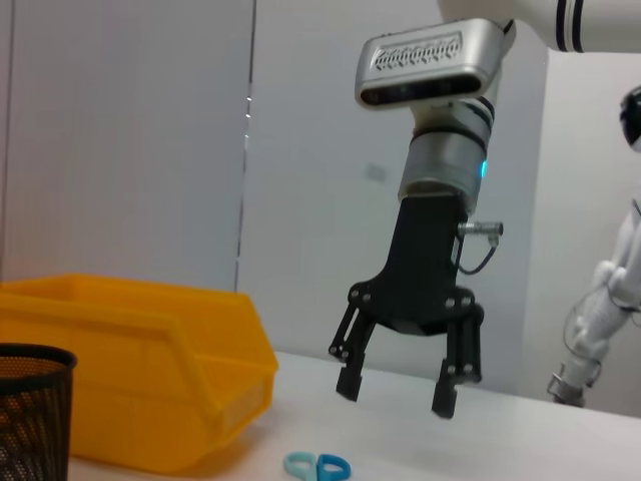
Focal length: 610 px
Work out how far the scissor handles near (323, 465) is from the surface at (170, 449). 12.1 cm
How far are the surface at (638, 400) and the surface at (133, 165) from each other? 230.6 cm
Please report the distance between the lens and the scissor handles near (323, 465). 48.6 cm
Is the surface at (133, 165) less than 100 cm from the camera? Yes
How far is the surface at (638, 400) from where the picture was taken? 234.9 cm
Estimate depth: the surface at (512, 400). 74.0 cm
